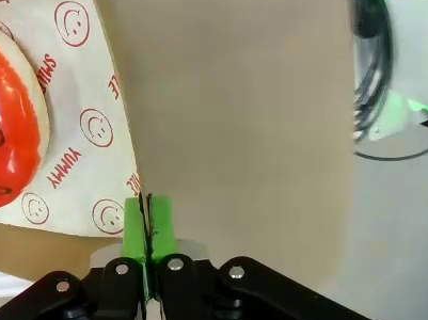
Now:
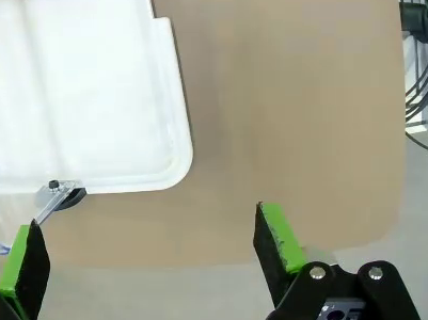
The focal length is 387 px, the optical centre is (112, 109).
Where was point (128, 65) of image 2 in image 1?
out of view
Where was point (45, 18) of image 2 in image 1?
out of view
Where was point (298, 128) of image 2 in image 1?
[207, 194]
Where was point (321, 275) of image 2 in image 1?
on the gripper
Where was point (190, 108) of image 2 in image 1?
hidden
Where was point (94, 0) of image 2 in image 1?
out of view
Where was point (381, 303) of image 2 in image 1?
on the gripper
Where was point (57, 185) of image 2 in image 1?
out of view
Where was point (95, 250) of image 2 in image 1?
out of view
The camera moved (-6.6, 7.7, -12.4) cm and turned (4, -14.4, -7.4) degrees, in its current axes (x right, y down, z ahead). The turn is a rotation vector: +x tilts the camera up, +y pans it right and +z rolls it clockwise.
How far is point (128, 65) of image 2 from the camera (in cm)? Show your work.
Same point in image 1: out of view, so can't triangulate
Depth ≈ 40.2 cm
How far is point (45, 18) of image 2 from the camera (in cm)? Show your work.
Same point in image 1: out of view, so can't triangulate
Depth ≈ 41.4 cm
